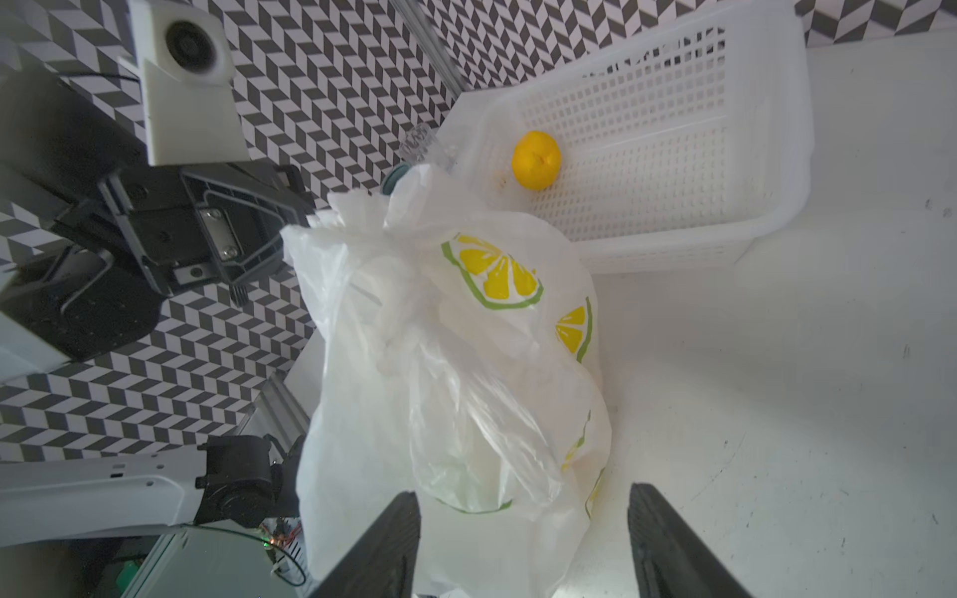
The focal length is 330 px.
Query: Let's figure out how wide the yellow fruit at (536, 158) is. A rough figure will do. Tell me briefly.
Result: I'd say 7 centimeters.
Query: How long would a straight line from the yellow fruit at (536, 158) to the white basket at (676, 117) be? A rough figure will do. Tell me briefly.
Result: Roughly 18 centimeters.
